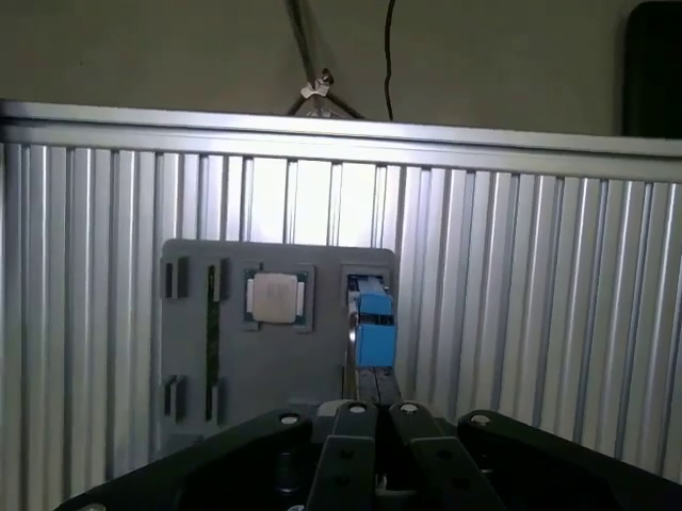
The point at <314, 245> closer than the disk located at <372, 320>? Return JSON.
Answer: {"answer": false}
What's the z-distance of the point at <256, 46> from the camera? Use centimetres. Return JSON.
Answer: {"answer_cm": 114.2}
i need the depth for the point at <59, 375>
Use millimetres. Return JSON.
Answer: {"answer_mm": 390}
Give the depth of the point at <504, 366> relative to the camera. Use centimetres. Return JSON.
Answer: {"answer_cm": 38.5}
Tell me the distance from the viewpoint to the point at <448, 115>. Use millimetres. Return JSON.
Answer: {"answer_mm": 1150}
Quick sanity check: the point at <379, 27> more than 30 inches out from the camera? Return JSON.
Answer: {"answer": true}
